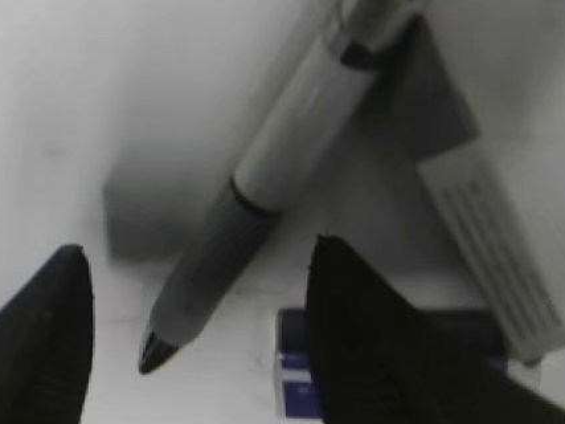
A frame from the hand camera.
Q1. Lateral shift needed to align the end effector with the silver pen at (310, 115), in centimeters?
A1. 1.8 right

